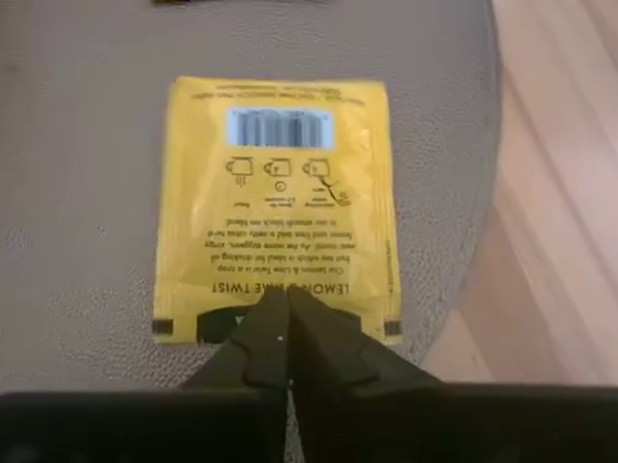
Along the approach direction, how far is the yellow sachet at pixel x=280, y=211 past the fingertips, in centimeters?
1

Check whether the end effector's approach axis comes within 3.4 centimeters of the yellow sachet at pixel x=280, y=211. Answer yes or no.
Yes

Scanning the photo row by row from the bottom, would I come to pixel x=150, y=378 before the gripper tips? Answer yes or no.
Yes

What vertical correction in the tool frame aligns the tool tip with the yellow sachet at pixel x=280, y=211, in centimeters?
up by 2

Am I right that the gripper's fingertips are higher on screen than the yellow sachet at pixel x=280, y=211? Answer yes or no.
No

